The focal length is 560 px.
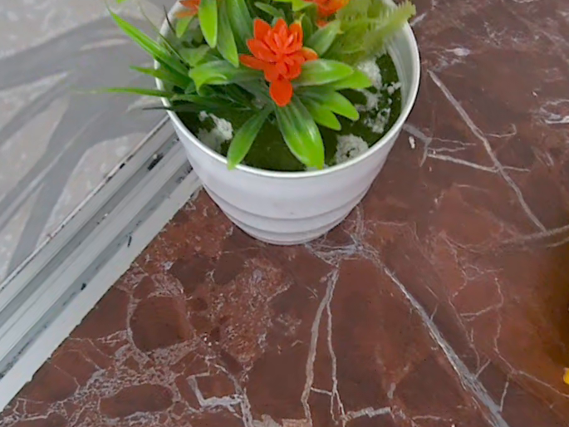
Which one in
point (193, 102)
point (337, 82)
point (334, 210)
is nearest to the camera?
point (337, 82)

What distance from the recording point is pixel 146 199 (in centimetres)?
39.0

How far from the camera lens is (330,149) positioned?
28.5 cm

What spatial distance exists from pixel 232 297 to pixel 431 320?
0.123m

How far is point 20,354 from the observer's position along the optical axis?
0.340 metres

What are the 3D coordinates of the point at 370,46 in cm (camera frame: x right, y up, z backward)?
(4.5, 8.1, -29.3)

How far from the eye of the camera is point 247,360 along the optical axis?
0.330 m

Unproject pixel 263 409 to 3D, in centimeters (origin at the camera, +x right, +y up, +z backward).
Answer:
(-1.1, -10.5, -31.8)

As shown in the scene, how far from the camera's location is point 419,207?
1.227 feet

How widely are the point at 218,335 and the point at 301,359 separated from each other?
0.052 metres

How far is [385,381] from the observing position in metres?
0.325

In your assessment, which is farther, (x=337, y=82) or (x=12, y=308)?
(x=12, y=308)

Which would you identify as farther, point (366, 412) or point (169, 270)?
point (169, 270)

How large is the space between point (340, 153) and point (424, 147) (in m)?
0.133

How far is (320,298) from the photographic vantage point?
1.136 ft

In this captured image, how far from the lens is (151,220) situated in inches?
14.69

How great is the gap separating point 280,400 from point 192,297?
80mm
